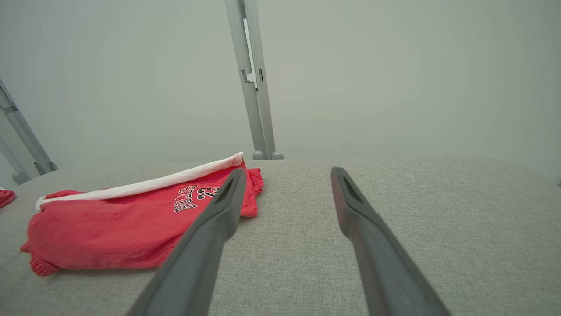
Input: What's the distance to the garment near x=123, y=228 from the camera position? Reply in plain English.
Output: From the viewpoint of this photo, the garment near x=123, y=228 is 0.224 m away.
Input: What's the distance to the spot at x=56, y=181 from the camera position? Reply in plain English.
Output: From the viewpoint of this photo, the spot at x=56, y=181 is 0.436 m away.
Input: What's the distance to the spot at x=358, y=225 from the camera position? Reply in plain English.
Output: From the viewpoint of this photo, the spot at x=358, y=225 is 0.077 m away.
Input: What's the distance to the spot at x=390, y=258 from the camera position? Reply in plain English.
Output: From the viewpoint of this photo, the spot at x=390, y=258 is 0.063 m away.
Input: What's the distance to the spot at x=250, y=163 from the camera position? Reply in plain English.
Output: From the viewpoint of this photo, the spot at x=250, y=163 is 0.412 m away.
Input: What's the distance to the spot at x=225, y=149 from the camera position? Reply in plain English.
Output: From the viewpoint of this photo, the spot at x=225, y=149 is 0.758 m away.
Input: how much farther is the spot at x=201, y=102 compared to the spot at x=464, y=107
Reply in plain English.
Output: Seen from the camera, the spot at x=201, y=102 lies further off than the spot at x=464, y=107 by about 0.138 m.
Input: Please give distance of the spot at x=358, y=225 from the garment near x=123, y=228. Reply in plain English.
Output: From the spot at x=358, y=225 to the garment near x=123, y=228 it is 0.249 m.
